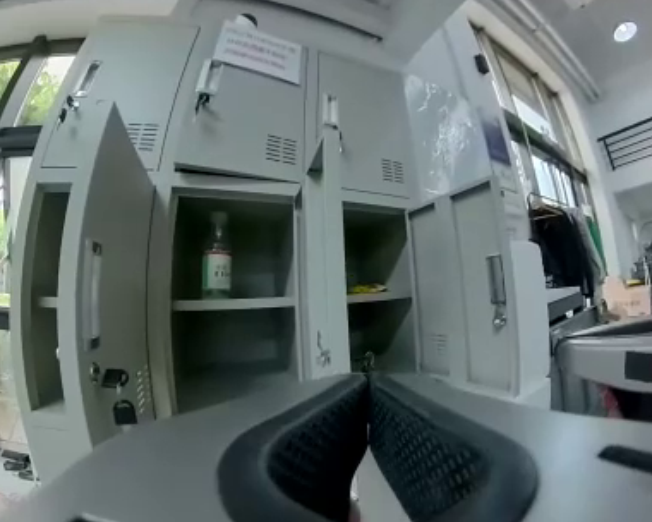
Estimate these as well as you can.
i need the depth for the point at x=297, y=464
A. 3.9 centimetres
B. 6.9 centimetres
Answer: B.
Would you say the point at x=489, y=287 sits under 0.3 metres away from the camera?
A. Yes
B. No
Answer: B.
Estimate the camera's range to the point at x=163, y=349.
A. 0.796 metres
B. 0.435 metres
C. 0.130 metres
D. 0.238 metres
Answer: B.
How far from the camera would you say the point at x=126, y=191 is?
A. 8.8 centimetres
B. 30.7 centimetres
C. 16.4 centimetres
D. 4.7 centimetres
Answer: B.
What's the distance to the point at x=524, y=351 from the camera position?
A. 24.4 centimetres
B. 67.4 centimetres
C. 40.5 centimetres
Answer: B.
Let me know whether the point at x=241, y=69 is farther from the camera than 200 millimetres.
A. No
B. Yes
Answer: B.
